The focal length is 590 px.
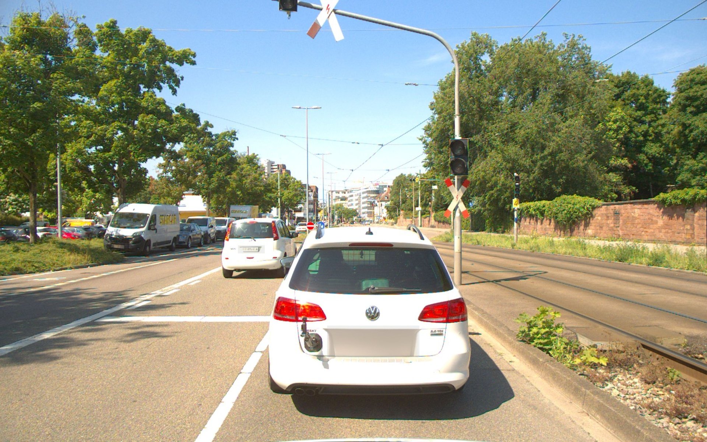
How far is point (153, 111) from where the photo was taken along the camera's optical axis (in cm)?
3341

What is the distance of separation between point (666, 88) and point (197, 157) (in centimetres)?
6082

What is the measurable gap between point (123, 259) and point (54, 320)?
57.9 ft

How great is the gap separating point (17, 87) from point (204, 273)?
1206 centimetres

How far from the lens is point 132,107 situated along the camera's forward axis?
109 ft

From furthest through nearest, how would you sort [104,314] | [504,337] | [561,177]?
[561,177] → [104,314] → [504,337]

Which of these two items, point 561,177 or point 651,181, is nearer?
point 561,177

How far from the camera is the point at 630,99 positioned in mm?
77556

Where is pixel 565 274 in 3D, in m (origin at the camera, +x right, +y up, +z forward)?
(5.02, -1.34, 14.48)

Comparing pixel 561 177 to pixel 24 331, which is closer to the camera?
pixel 24 331

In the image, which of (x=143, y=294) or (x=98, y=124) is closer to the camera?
(x=143, y=294)

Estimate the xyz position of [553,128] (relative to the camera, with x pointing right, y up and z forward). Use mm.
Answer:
(16298, 7086, 49843)

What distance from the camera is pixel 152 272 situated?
18.0 meters

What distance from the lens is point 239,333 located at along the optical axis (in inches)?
315

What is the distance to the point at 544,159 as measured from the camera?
1941 inches

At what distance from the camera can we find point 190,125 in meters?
32.0

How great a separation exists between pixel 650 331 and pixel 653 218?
23.8m

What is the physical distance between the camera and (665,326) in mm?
7577

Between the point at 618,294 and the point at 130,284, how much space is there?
36.0 ft

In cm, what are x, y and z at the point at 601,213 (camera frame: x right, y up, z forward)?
(1397, 24, 3434)

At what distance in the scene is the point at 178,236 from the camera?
3376 cm

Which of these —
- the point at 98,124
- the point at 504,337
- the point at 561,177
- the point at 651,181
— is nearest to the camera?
the point at 504,337

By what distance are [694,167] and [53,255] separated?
7869 centimetres
